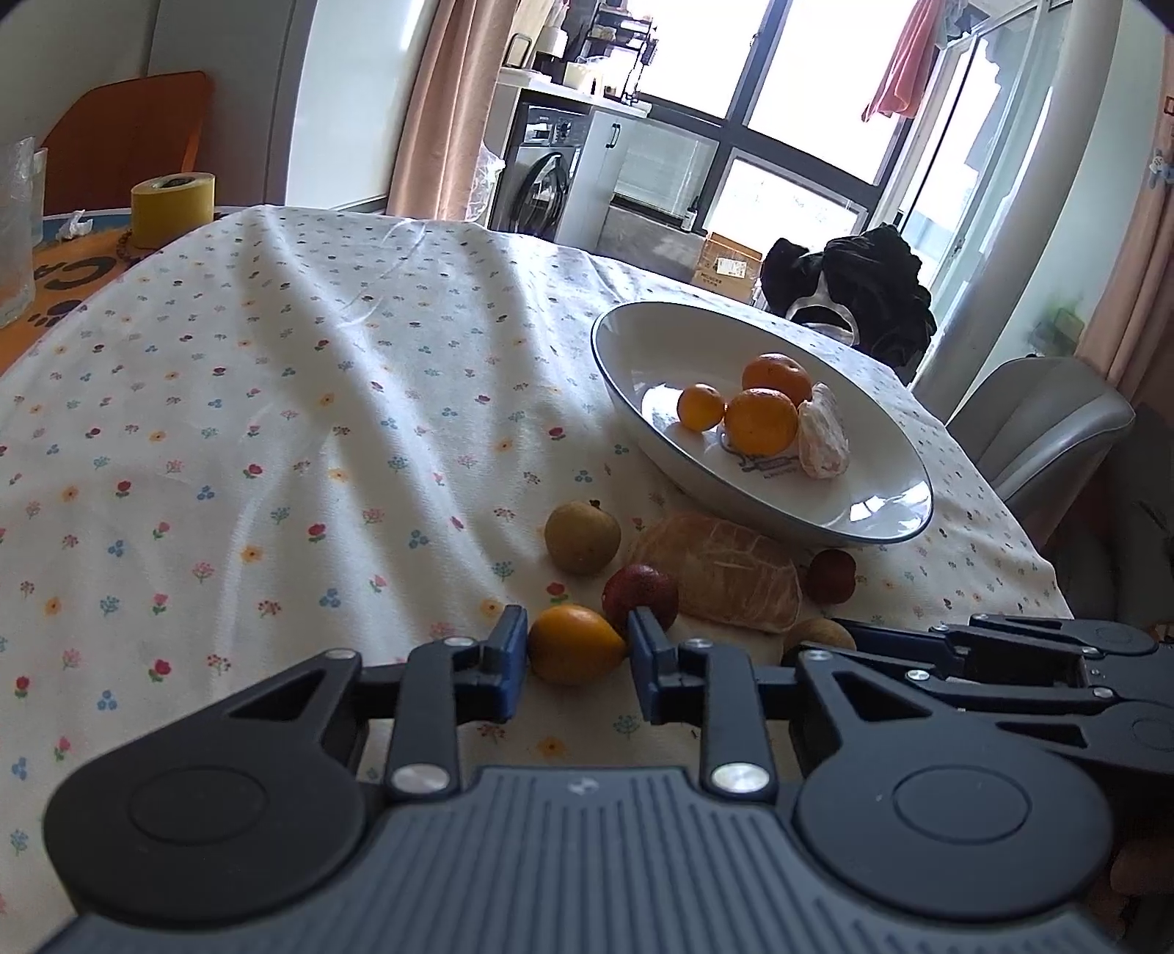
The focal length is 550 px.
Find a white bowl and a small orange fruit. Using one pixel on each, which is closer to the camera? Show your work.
White bowl: at (654, 349), depth ~ 31.3 cm
Small orange fruit: at (760, 415), depth ~ 26.5 cm
Comparison: 26.5 < 31.3
Closer: small orange fruit
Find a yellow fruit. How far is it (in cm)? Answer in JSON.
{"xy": [572, 647], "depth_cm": 14.2}
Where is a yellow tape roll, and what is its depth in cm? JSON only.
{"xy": [169, 207], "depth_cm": 30.4}
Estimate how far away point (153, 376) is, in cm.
20.4
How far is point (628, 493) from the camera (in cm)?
23.9
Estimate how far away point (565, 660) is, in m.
0.143
